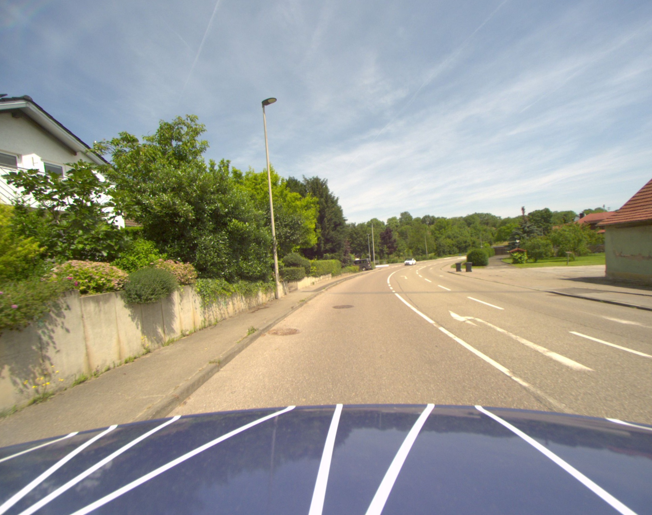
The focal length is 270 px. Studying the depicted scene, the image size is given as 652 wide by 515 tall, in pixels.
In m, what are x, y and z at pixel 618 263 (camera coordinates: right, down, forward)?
(19.90, 0.42, 17.27)

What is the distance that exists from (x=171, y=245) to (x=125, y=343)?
2.86 metres

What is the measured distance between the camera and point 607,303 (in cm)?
915

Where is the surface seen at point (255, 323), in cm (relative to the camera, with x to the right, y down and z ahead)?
(-192, 184, 750)

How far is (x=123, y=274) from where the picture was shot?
5603 millimetres

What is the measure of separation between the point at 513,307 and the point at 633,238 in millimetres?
14616

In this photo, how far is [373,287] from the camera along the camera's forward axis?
1874 cm

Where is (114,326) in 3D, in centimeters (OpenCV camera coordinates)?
(-314, 104, 417)

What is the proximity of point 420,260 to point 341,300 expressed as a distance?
7036cm

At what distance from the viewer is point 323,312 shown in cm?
956

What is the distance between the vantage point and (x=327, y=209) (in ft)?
90.9

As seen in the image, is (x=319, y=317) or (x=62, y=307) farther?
(x=319, y=317)

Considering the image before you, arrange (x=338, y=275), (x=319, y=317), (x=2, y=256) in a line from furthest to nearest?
(x=338, y=275), (x=319, y=317), (x=2, y=256)

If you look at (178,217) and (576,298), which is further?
(576,298)

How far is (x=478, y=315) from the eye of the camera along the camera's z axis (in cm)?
833

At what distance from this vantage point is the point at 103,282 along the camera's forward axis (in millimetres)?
4258

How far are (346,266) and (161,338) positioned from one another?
2932 centimetres

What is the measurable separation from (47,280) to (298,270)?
11.9m

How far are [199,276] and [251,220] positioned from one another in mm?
2426

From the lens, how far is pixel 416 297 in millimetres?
13087

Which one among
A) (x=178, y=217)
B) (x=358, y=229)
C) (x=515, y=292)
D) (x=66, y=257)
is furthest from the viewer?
(x=358, y=229)

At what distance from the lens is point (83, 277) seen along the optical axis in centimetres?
414

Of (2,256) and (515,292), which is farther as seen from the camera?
(515,292)
